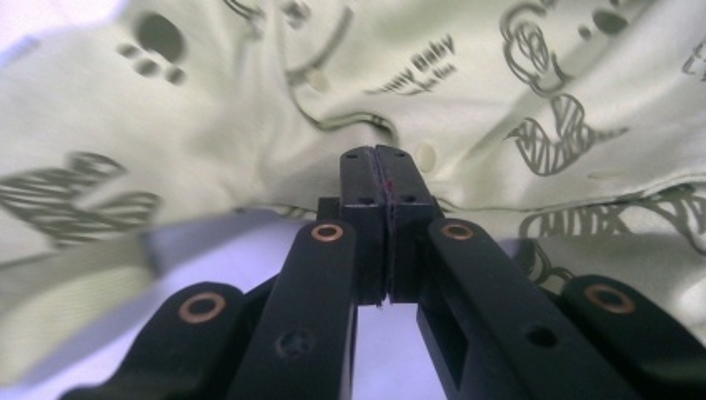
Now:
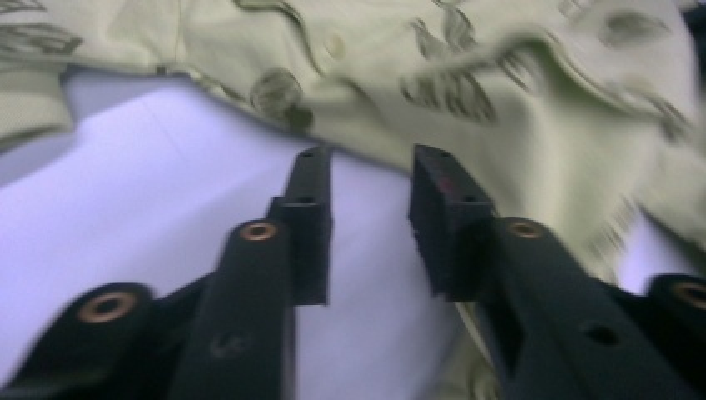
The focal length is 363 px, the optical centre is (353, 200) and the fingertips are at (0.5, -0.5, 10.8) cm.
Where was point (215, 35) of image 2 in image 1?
[294, 167]
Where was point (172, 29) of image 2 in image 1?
[250, 166]
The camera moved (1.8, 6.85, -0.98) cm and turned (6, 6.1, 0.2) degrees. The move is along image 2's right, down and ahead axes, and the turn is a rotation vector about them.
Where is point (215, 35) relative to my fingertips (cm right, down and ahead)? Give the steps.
Match in image 1: (294, 167)
Lens distortion: small
Without the rotation = (294, 167) rotated by (-6, -6.1, -0.2) degrees = (254, 205)
Shift in y = 205 − 35 = 170 px
Pixels from centre = 205 − 200 = 5 px
Depth = (focal length × move down − pixels from centre × move ahead) ÷ shift = (363 × 6.85 − 5 × (-0.98)) ÷ 170 = (2486.55 − (-4.9)) ÷ 170 = 2491.45 ÷ 170 = 14.7 cm
Right of the camera = (x − centre x) × depth ÷ focal length = (215 − 353) × 14.7 ÷ 363 = -5.6 cm
Down from the camera = (y − centre y) × depth ÷ focal length = (35 − 200) × 14.7 ÷ 363 = -6.7 cm
Offset = (right, down, depth) − fingertips = (-5.6, -6.7, 14.7) − (0.5, -0.5, 10.8) = (-6.1, -6.2, 3.9) cm
Between the fingers? no
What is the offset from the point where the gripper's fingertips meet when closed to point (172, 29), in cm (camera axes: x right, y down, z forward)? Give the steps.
Match in image 1: (250, 166)
Lens distortion: small
Without the rotation = (250, 166) rotated by (-6, -6.1, -0.2) degrees = (207, 204)
Shift in y = 204 − 29 = 175 px
Pixels from centre = 204 − 200 = 4 px
Depth = (focal length × move down − pixels from centre × move ahead) ÷ shift = (363 × 6.85 − 4 × (-0.98)) ÷ 175 = (2486.55 − (-3.92)) ÷ 175 = 2490.47 ÷ 175 = 14.2 cm
Right of the camera ≈ -7.2 cm
Down from the camera ≈ -6.8 cm
Offset = (right, down, depth) − fingertips = (-7.2, -6.8, 14.2) − (0.5, -0.5, 10.8) = (-7.7, -6.3, 3.4) cm
Between the fingers? no
